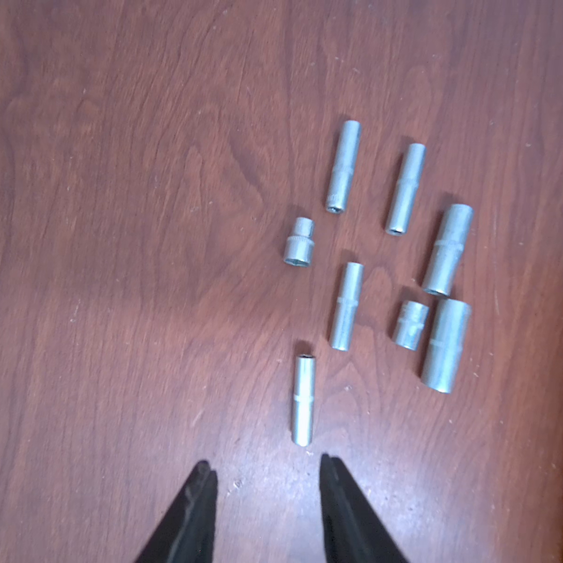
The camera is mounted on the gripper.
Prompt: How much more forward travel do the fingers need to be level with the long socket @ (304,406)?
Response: 67 millimetres

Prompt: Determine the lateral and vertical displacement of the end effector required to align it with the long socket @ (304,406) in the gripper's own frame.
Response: right by 17 millimetres, then down by 49 millimetres

